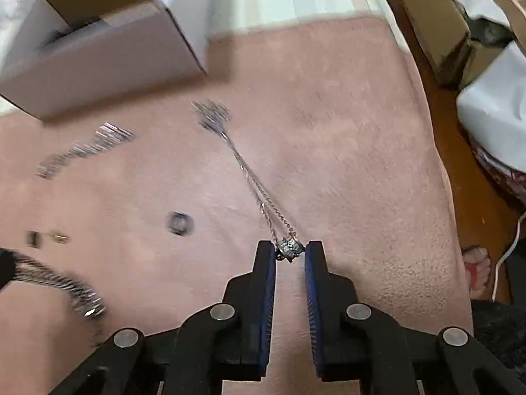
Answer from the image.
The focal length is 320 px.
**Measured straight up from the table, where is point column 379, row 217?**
approx. 0 millimeters

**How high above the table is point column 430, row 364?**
approx. 101 millimeters

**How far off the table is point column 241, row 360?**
approx. 103 millimeters

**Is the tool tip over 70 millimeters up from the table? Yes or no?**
no

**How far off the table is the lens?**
approx. 173 millimeters

